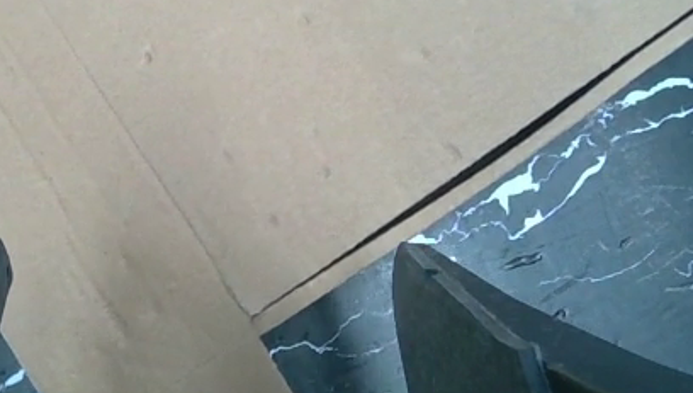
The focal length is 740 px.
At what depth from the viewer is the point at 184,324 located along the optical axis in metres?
0.193

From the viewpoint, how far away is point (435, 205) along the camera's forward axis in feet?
0.660

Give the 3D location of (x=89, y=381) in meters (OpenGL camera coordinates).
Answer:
(-0.068, -0.049, -0.189)

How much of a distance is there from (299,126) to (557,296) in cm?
11.5

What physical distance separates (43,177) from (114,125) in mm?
25

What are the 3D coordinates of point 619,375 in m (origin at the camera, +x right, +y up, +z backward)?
(0.028, -0.019, -0.084)

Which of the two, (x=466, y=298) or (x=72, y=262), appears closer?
(x=466, y=298)

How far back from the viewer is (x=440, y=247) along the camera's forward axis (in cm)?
26.2

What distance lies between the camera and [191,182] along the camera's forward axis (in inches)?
7.80

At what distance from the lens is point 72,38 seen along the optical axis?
202 mm

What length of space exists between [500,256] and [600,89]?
75 mm

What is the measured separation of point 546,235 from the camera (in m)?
0.264

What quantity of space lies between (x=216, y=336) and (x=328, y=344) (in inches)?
2.77

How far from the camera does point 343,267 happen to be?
0.197 m

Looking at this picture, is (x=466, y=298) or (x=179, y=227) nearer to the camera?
(x=466, y=298)

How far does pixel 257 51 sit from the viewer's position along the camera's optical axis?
0.670 ft

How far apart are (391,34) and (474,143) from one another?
37 millimetres

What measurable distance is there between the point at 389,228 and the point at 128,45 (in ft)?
0.293

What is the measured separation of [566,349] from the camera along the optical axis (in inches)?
3.69

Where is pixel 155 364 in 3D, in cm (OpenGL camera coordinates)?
(-5.1, -4.4, -19.1)
